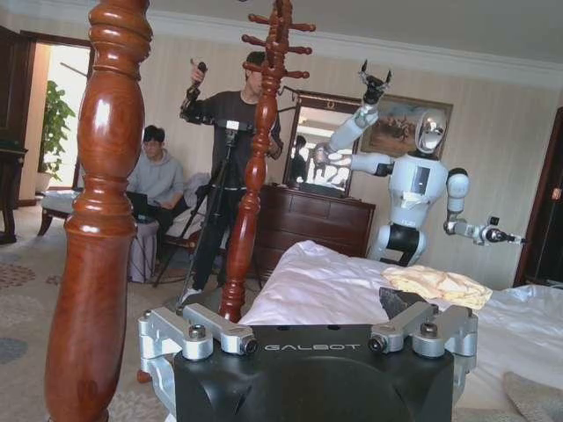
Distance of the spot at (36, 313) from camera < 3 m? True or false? True
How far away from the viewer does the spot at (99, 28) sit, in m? ~0.417 m
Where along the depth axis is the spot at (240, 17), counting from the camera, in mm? ~3538 mm
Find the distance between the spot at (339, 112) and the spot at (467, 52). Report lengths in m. ~1.361 m
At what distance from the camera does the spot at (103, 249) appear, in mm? ~445 mm
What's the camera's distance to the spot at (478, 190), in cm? ~349.0 cm
